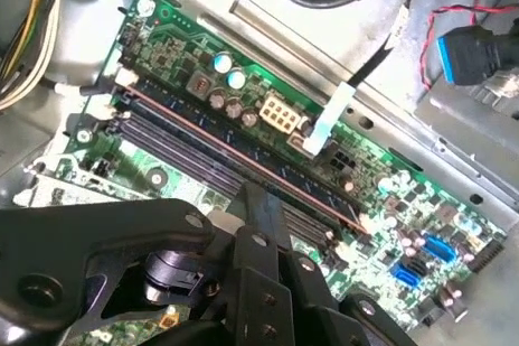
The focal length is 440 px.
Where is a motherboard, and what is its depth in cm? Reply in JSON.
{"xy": [203, 122], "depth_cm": 21.0}
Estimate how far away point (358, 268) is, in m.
0.27
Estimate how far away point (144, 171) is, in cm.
24.2
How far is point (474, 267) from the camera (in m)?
0.27
